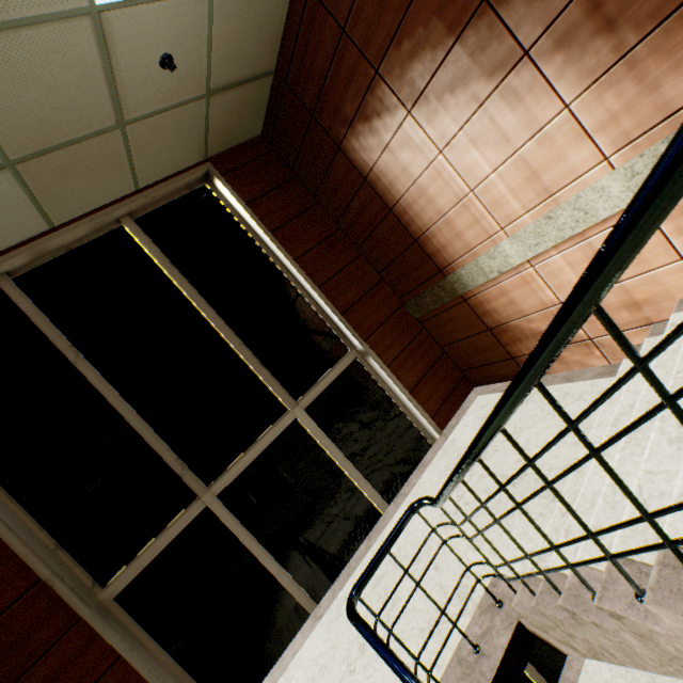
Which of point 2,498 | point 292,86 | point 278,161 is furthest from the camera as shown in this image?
point 278,161

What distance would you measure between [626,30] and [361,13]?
2.17 meters

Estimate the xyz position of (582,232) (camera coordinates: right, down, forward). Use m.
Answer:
(2.15, -0.98, 3.05)

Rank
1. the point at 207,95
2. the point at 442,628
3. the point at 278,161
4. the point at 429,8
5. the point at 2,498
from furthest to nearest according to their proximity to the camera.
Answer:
the point at 278,161
the point at 207,95
the point at 2,498
the point at 429,8
the point at 442,628

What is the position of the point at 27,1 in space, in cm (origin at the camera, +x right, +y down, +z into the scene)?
(-196, -212, 213)

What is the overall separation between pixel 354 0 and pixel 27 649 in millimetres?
6363

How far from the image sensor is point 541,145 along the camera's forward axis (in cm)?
285

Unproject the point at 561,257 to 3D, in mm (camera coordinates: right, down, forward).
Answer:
(2130, -810, 3301)

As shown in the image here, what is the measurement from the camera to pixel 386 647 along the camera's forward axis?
172 cm

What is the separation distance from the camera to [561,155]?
2797mm

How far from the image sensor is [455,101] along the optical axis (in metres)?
3.08

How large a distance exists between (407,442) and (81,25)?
208 inches

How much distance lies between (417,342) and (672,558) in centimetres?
409

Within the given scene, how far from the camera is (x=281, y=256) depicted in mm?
4754

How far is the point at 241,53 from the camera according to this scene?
11.9 feet

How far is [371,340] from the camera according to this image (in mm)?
4926

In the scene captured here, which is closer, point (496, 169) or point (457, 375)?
point (496, 169)

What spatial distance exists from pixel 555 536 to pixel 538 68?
3394mm

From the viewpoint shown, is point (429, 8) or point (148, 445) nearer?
point (429, 8)

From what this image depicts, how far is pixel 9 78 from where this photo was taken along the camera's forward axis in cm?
238

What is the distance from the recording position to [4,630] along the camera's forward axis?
2.88 m

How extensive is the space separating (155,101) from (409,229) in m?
3.01

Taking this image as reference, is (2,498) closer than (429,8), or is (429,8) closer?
(429,8)
